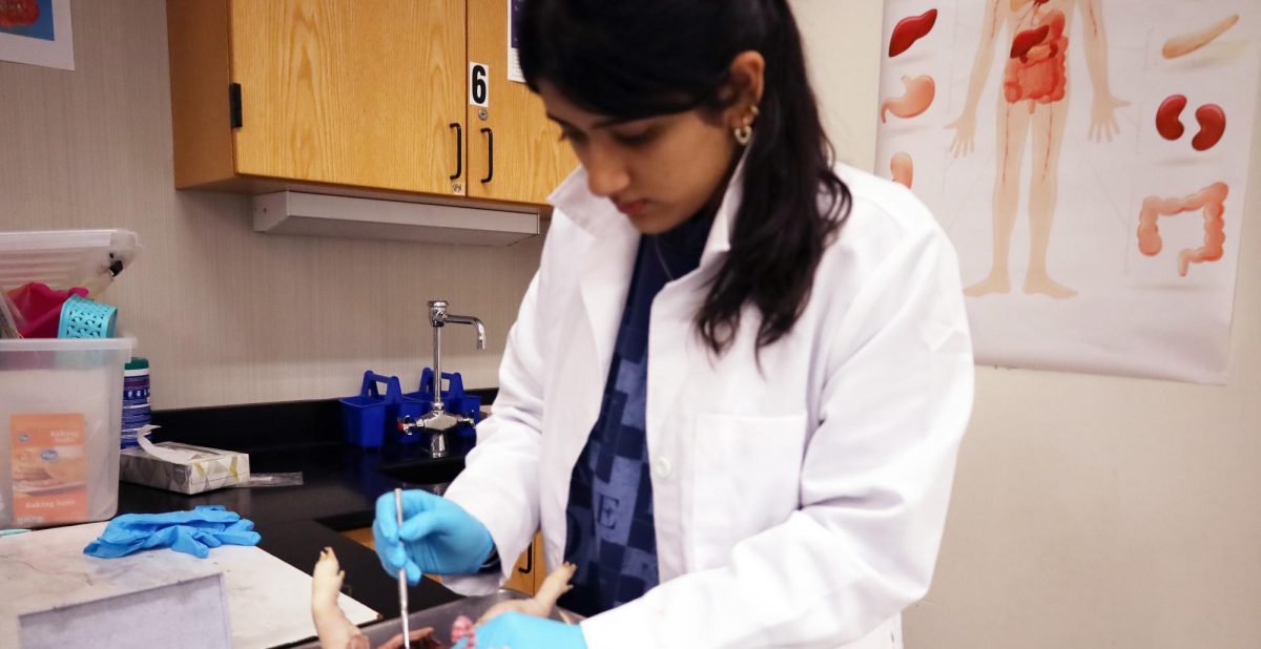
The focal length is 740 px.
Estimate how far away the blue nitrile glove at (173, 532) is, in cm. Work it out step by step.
Endpoints: (91, 541), (260, 541)
Physical span ≈ 27.7 cm
Apparent span = 260 − 91 = 169 px
Depth = focal length × physical span / apparent span = 740 × 27.7 / 169 = 121.3 cm
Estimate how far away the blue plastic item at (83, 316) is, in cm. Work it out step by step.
Endpoints: (58, 317), (117, 317)
Physical span ≈ 10.3 cm
Apparent span = 117 − 58 = 59 px
Depth = focal length × physical span / apparent span = 740 × 10.3 / 59 = 129.2 cm
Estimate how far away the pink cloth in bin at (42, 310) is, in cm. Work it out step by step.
Endpoints: (5, 294), (87, 294)
Physical span ≈ 14.4 cm
Apparent span = 87 − 5 = 82 px
Depth = focal length × physical span / apparent span = 740 × 14.4 / 82 = 130.0 cm
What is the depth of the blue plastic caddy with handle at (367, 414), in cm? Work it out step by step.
Endpoints: (371, 370), (371, 449)
Physical span ≈ 21.6 cm
Apparent span = 449 − 370 = 79 px
Depth = focal length × physical span / apparent span = 740 × 21.6 / 79 = 202.3 cm
